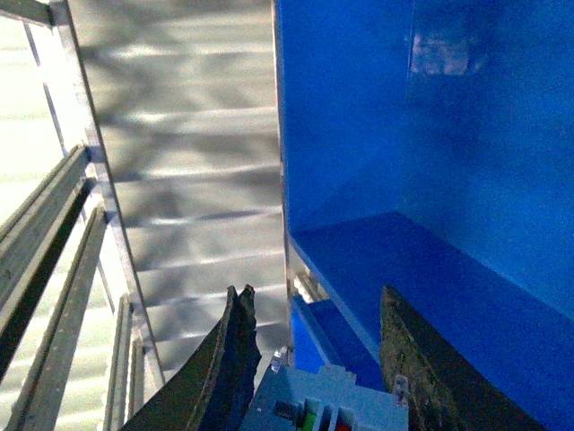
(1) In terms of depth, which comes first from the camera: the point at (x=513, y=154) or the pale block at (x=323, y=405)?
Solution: pale block at (x=323, y=405)
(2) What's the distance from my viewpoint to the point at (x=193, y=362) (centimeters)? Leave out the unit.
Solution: 7.1
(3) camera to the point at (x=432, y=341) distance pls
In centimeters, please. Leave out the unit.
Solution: 7.5
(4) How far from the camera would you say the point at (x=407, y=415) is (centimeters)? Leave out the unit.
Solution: 7.5
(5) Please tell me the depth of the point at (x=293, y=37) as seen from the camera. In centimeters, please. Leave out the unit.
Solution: 42.5
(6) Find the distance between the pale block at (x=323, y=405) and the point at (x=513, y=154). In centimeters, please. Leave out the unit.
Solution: 36.2
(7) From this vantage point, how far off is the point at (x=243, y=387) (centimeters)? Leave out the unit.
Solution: 7.6
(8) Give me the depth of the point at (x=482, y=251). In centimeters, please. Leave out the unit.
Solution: 40.1
